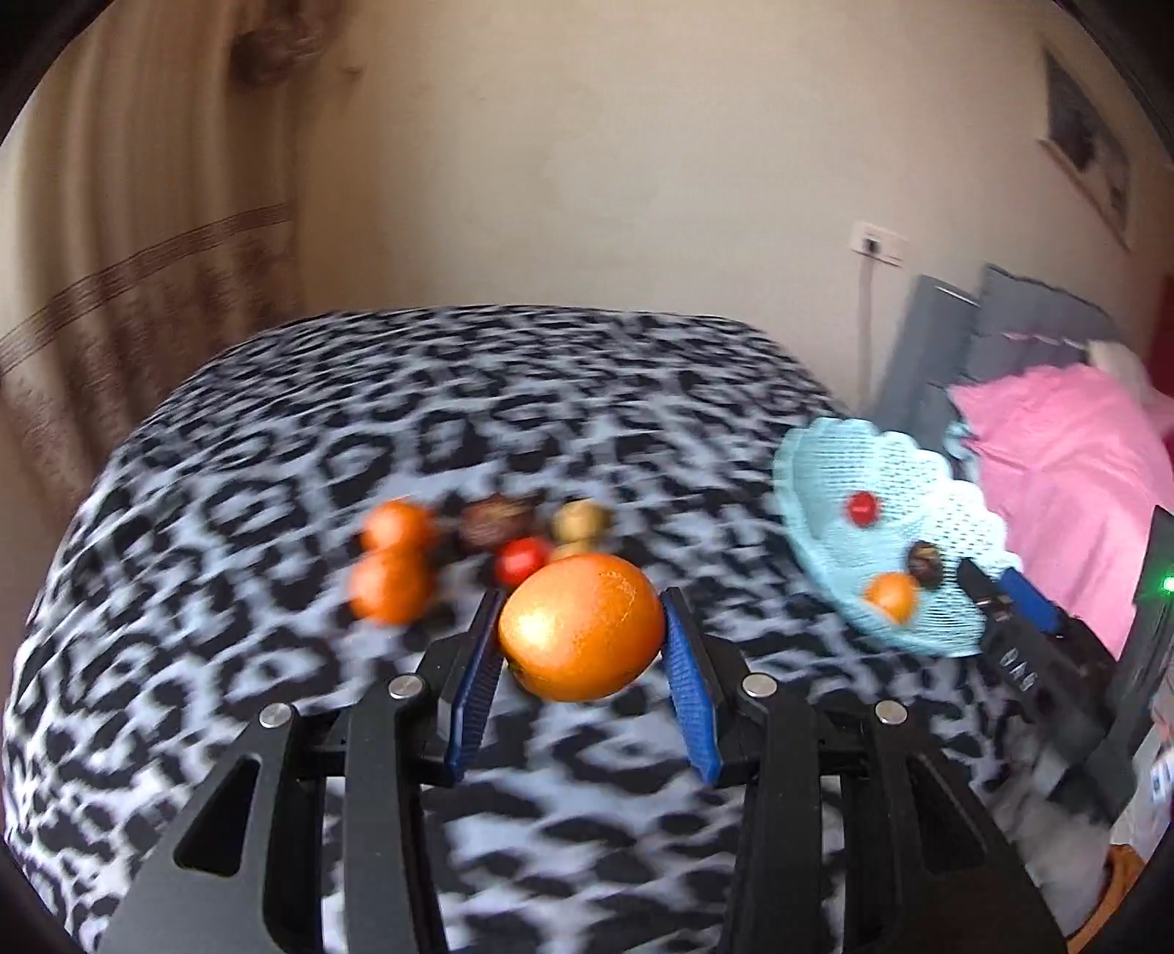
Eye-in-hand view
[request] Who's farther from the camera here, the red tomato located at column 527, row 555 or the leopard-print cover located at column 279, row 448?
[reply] The leopard-print cover.
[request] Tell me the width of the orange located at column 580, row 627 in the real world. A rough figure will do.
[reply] 4 centimetres.
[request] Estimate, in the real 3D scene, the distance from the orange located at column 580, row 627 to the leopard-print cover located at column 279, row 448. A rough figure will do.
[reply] 32 centimetres.
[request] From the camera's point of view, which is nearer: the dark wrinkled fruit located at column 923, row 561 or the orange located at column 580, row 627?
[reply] The orange.
